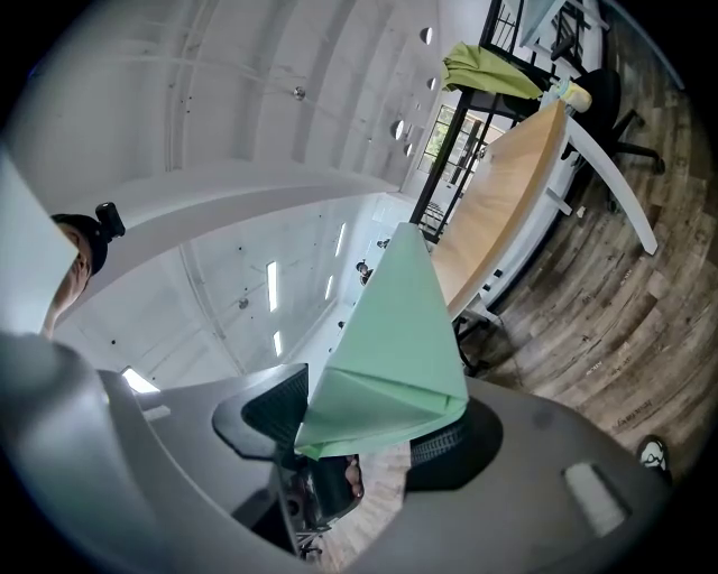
the point at (294, 277) range from camera (feet): 15.9
the point at (366, 227) ↔ the point at (348, 216) distance (feet): 2.4
the point at (321, 280) compared to the point at (348, 216), nearer: point at (348, 216)
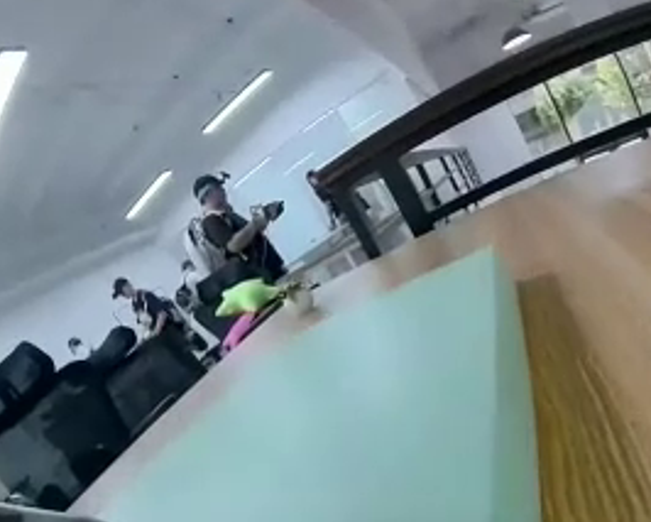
the point at (282, 60) range from camera (feet): 16.0
the point at (282, 60) ↔ the point at (270, 47) distance (feet): 0.8
the point at (270, 47) compared to the point at (108, 359), nearer: point at (108, 359)
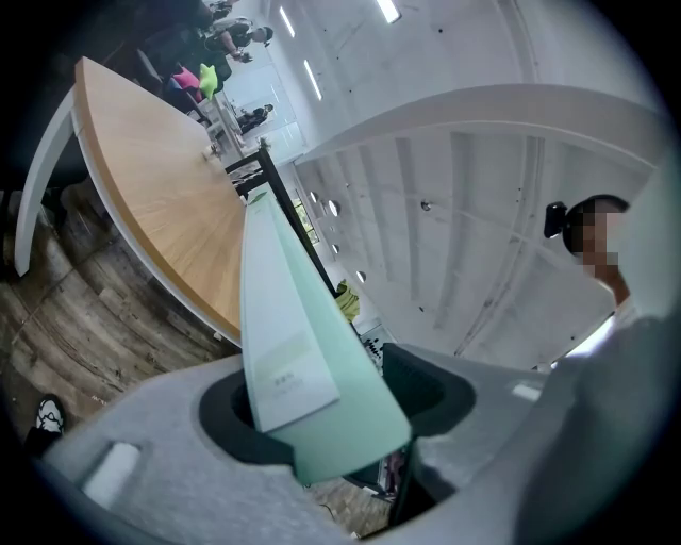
the point at (462, 207) range from camera (feet): 7.1
the point at (300, 121) ↔ the point at (316, 129) distance (feet): 1.7
the point at (463, 250) compared to the point at (399, 126), nearer: point at (399, 126)
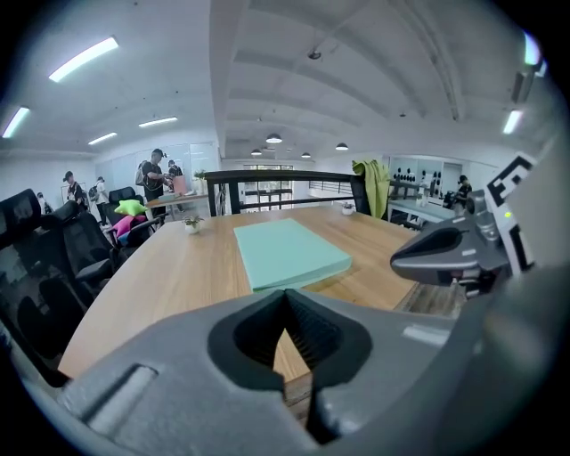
the point at (201, 162) range from camera (feet): 12.9
the point at (170, 203) ↔ the point at (213, 250) distance (feet): 5.6
the point at (213, 250) compared to the point at (382, 178), nearer: point at (213, 250)
